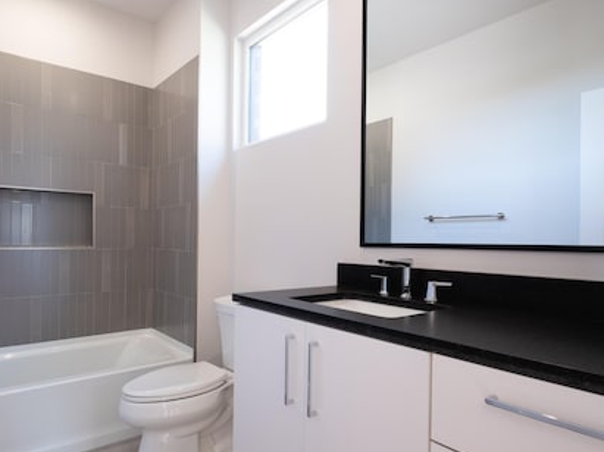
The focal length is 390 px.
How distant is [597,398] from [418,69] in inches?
51.7

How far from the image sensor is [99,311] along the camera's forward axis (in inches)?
111

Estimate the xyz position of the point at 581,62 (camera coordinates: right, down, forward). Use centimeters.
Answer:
(78, -46, 113)

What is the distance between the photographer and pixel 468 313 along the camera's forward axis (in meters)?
1.15

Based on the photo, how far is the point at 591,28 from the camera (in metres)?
1.12

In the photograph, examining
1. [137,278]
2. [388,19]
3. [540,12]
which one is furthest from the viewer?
[137,278]

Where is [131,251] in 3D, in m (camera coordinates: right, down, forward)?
(-1.31, 0.20, 2.98)

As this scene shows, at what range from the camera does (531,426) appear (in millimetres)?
673

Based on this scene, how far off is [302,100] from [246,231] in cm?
85

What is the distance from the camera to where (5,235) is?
2.53m

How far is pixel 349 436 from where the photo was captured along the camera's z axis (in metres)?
0.99

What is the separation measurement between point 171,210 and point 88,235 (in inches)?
25.0

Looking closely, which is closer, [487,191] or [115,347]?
[487,191]

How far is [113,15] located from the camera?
2960 millimetres

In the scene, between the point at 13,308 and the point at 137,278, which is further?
the point at 137,278

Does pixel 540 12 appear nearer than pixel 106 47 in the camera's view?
Yes

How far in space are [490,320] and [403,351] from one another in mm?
309

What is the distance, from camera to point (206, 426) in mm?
1896

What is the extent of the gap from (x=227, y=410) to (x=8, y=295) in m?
1.63

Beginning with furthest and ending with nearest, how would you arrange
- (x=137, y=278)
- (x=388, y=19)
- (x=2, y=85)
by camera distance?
(x=137, y=278), (x=2, y=85), (x=388, y=19)

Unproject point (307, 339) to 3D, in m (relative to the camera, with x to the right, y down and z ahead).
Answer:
(0.02, 0.33, 1.12)

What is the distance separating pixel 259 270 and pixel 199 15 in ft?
5.49

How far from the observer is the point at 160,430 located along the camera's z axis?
1768mm
